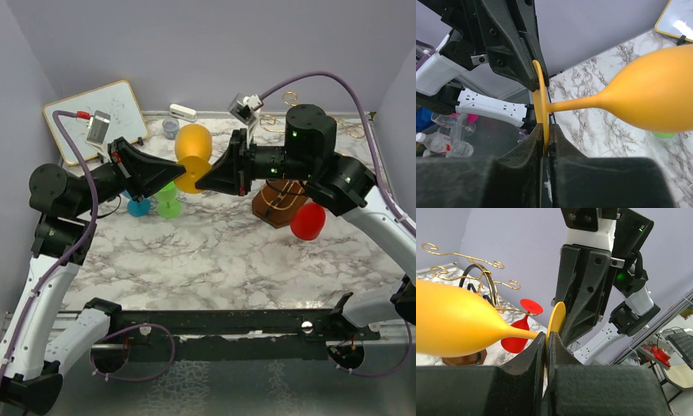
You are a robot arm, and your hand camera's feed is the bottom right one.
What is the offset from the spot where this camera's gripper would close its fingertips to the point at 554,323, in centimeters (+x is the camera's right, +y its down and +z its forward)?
(0.5, -0.9, 1.2)

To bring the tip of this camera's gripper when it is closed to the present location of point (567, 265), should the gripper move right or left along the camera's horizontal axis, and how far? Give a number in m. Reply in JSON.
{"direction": "right", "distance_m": 0.020}

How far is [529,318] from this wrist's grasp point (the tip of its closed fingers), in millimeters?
778

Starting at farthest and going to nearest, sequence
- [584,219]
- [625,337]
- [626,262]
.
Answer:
[625,337], [626,262], [584,219]

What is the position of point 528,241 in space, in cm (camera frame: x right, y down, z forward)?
(-12.8, -34.2, 79.1)

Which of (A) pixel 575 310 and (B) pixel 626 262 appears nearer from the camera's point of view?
(A) pixel 575 310

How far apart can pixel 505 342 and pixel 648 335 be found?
664 millimetres

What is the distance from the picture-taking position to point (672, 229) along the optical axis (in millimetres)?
627

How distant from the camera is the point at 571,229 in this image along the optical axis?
0.207 metres

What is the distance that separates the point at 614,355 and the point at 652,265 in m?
0.508

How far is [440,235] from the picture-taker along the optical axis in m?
0.746

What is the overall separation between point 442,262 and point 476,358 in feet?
1.950

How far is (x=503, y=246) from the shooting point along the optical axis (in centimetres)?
83.7

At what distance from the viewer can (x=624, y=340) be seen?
89.9 centimetres

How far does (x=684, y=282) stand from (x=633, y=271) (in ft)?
1.813

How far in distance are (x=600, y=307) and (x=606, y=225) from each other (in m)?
0.096

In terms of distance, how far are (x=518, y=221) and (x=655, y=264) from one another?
0.623 metres

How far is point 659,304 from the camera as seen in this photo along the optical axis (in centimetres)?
75.3

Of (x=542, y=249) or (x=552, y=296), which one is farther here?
(x=552, y=296)

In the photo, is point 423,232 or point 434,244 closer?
point 423,232

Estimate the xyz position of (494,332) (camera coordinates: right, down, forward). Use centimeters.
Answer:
(-5.2, 1.5, 14.4)

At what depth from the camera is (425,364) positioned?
0.490 m

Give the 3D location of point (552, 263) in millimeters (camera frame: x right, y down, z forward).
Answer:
(-19, -242, 806)

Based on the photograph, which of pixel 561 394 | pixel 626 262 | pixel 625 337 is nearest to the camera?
pixel 561 394

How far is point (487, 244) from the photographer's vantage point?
854 millimetres

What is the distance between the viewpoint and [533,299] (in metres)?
0.917

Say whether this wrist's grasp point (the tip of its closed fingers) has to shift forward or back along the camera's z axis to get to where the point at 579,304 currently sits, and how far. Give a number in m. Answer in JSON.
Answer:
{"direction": "forward", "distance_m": 0.040}
